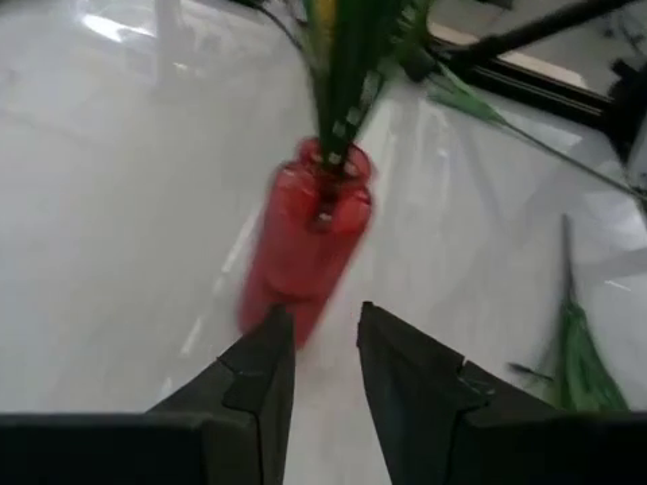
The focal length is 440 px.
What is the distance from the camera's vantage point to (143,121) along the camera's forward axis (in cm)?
37.1

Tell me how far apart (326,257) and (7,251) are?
20.8 cm

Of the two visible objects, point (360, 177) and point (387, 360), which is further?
point (360, 177)

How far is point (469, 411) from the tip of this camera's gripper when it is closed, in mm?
53

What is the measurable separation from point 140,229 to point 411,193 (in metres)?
0.239

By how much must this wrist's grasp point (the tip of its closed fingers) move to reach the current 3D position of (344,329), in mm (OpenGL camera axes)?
(12, -38, -185)

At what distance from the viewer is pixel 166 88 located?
411mm

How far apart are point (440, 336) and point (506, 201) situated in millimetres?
192

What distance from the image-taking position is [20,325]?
0.765 ft

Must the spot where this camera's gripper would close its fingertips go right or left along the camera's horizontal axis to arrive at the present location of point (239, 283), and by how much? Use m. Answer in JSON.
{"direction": "left", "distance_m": 0.059}

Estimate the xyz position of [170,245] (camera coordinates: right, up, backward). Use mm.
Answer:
(-107, -2, -297)

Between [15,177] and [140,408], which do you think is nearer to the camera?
[140,408]

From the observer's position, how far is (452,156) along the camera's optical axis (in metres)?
0.469

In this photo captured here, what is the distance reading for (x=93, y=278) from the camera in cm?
26.4

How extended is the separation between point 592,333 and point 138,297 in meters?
0.342

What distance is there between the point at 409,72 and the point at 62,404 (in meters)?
0.514

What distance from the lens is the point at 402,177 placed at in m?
0.422

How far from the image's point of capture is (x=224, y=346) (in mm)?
261

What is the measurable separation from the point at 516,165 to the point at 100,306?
1.437 ft

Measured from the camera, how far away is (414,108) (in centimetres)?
51.3

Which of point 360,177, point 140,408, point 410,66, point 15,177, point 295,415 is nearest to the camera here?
point 360,177

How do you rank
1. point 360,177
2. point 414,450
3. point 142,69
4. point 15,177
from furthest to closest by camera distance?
point 142,69
point 15,177
point 360,177
point 414,450

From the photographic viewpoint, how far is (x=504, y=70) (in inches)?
24.51

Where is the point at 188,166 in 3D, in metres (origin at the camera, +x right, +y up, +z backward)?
(-0.112, 0.063, -0.352)

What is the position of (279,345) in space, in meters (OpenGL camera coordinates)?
(-0.008, -0.019, -0.081)

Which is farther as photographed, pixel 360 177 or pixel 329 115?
pixel 360 177

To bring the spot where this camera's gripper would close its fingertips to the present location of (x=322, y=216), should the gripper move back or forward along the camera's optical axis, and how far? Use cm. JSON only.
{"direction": "forward", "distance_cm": 8.1}
